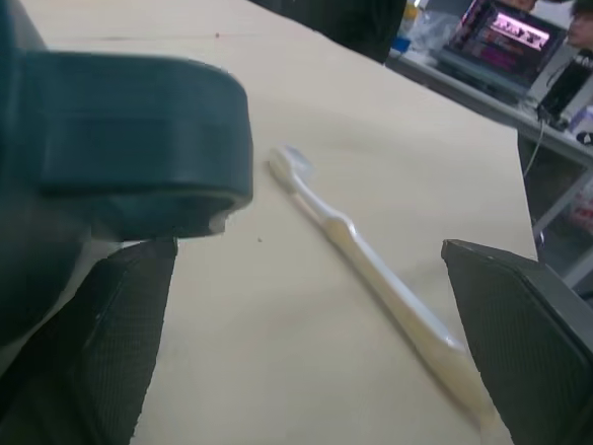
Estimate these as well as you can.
i need the depth for the surface at (558, 101)
Write numbers in words.
Answer:
Forty-four inches.
the depth at the surface at (558, 284)? Write numbers in words.
Answer:
Three inches.
Please report the distance between the lens and the surface at (545, 108). Write numbers in words.
Answer:
Forty-four inches.
Which is the closer of the two, the surface at (514, 112) or the surface at (353, 280)?
Answer:
The surface at (353, 280).
The surface at (494, 38): less than 96 inches from camera?
Answer:
Yes.
